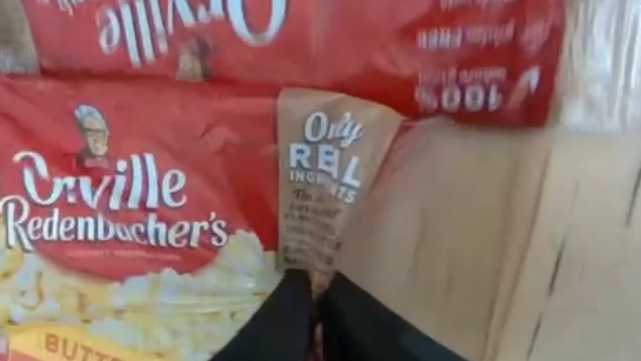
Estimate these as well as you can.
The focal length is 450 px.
In camera coordinates, the spot at pixel column 481, row 150 has a depth of 10.7cm.
In camera coordinates, the spot at pixel column 405, row 193 has a depth of 11.0cm.
In camera coordinates, the spot at pixel column 575, row 121 has a depth of 10.3cm.
In camera coordinates, the spot at pixel column 337, row 353 has a depth of 8.6cm.
In camera coordinates, the spot at pixel column 637, row 115 has a depth of 10.1cm.
In camera coordinates, the spot at pixel column 563, row 280 has a depth of 10.4cm.
The spot at pixel column 456, row 320 is at a depth of 10.8cm.
The 3D distance between the spot at pixel column 337, row 353 and the spot at pixel column 481, row 150 comes to 5.6cm.
